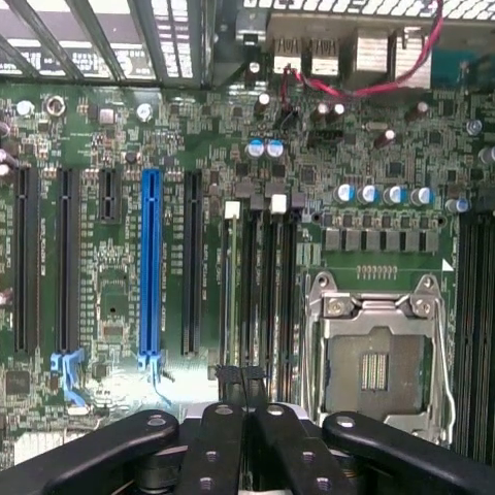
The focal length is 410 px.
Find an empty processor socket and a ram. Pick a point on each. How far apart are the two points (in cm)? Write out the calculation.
Empty processor socket: at (374, 357), depth: about 21.0 cm
Ram: at (231, 290), depth: about 20.7 cm
Difference across the image: about 8.3 cm
Depth difference = 21.0 - 20.7 = 0.3 cm
Distance = sqrt(difference across the image^2 + depth difference^2) = sqrt(8.3^2 + 0.3^2) = 8.3 cm
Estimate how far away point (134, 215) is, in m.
0.20
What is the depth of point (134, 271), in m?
0.21
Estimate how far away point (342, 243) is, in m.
0.21
